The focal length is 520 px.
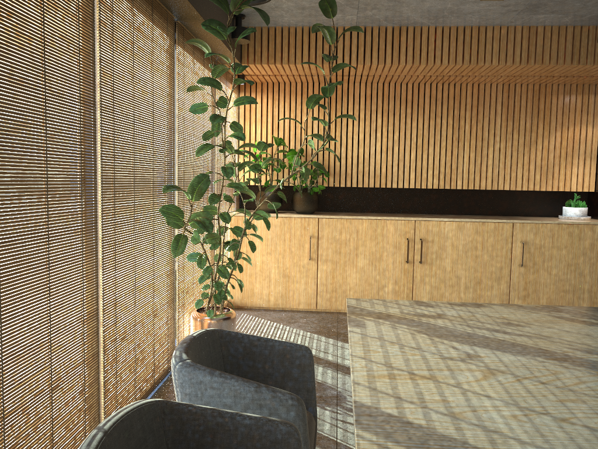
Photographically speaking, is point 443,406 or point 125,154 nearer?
point 443,406

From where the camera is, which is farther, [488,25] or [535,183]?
[535,183]

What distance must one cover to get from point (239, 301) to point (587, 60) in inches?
199

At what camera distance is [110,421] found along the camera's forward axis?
1631 millimetres

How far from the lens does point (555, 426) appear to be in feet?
5.54

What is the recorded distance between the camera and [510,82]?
684 centimetres

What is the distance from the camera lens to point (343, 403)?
4020 millimetres

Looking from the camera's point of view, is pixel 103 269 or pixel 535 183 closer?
pixel 103 269

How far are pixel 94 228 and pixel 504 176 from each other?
5.76m

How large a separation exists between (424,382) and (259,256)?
4.88 meters

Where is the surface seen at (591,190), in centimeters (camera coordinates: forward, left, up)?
(700, -395, 45)

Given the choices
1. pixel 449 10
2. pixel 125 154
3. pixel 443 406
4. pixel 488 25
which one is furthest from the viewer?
pixel 488 25

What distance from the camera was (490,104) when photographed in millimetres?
7044

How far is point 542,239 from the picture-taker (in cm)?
651

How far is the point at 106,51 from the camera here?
10.3ft

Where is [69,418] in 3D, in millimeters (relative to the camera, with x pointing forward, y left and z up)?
(2810, 1247, -1054)

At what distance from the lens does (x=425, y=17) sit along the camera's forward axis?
5.59 m

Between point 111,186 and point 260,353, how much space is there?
1437mm

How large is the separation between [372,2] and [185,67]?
6.47 ft

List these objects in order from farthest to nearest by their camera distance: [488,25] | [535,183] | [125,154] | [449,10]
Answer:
[535,183]
[488,25]
[449,10]
[125,154]

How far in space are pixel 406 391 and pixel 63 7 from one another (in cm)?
247

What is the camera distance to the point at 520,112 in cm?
703

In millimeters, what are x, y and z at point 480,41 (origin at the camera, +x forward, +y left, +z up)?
(5872, -2063, 2069)
